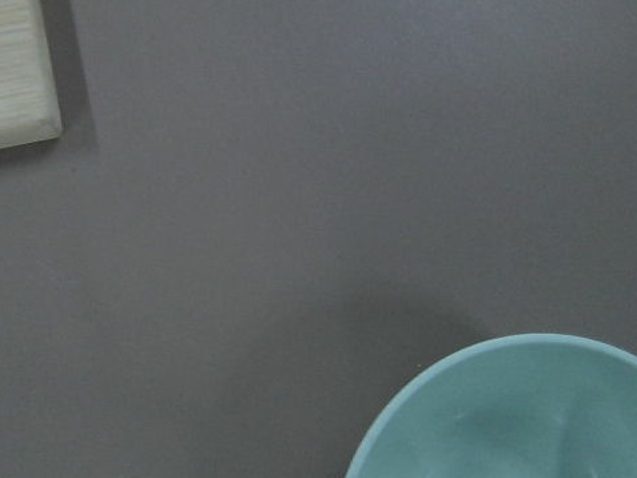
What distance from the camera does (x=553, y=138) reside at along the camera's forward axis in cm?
27.4

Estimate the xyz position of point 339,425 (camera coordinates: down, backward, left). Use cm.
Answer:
(7.3, -24.1, -0.8)

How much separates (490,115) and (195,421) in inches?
6.98

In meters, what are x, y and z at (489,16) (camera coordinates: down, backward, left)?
(-0.099, -0.283, -0.076)

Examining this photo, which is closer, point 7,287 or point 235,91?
point 7,287

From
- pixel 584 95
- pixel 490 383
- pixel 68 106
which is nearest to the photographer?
pixel 490 383

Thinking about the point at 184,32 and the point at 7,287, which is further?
the point at 184,32

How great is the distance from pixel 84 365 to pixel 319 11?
17.8 centimetres

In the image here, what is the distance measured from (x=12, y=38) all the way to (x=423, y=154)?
172mm

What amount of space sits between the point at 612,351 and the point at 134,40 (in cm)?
21.9

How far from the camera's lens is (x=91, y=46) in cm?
26.0

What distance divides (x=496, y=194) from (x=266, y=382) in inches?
4.88

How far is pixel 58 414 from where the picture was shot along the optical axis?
0.754 feet

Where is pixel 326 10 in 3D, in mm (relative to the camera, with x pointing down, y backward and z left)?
(-100, -275, -3)

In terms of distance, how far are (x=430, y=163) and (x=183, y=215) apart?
0.11 metres

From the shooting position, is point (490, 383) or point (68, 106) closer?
point (490, 383)

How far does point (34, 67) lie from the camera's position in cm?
23.8

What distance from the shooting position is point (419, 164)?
0.871 feet

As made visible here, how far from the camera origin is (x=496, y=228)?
0.26 m

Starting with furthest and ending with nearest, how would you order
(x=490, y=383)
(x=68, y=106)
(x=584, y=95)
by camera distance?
(x=584, y=95) > (x=68, y=106) > (x=490, y=383)

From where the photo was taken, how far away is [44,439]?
228mm

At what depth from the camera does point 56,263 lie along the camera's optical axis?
241 millimetres

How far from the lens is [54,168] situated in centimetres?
24.8
